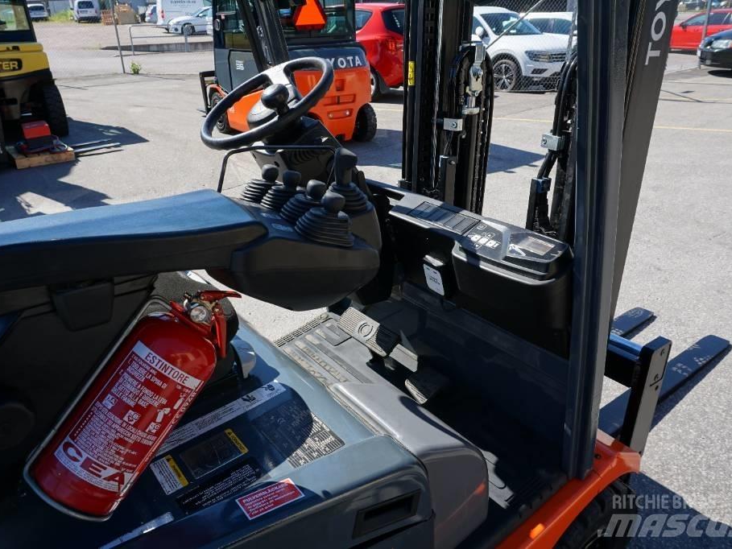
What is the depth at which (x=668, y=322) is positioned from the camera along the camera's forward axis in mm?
3659

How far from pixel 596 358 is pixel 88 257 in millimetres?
1254

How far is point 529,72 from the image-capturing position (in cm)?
1164

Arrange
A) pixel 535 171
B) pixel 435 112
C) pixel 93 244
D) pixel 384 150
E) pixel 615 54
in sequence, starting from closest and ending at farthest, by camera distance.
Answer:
1. pixel 93 244
2. pixel 615 54
3. pixel 435 112
4. pixel 535 171
5. pixel 384 150

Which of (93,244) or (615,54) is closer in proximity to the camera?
(93,244)

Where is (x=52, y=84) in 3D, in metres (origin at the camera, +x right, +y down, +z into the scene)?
(-4.79, -2.90, 8.80)

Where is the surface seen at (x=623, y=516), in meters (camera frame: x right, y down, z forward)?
(0.86, 0.81, 1.97)

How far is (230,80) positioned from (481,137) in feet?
22.8

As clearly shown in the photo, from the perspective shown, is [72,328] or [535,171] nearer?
[72,328]

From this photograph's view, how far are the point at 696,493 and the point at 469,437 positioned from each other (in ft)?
3.65

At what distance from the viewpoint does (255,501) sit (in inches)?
47.9

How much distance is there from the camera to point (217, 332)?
4.15 ft

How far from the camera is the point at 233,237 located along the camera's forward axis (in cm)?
118

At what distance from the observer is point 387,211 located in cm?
210

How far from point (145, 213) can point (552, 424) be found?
1418mm

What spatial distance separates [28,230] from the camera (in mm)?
1067

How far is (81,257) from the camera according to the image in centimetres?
103

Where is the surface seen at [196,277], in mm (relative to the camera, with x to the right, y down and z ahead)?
(-465, 8, 1582)

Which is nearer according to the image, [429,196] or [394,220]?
[394,220]

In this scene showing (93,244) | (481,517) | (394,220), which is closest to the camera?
(93,244)

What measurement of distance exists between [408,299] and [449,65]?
104 centimetres

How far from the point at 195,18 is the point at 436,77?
91.1ft

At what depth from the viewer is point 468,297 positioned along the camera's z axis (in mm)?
2001
